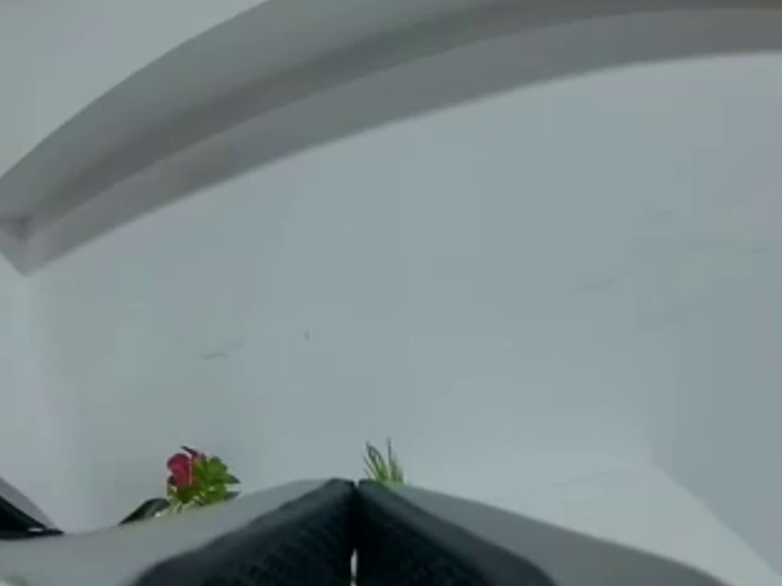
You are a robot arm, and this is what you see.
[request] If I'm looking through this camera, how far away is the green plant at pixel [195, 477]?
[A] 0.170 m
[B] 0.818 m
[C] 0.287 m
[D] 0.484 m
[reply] [D]
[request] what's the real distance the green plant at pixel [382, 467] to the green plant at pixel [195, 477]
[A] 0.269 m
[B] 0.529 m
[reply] [A]
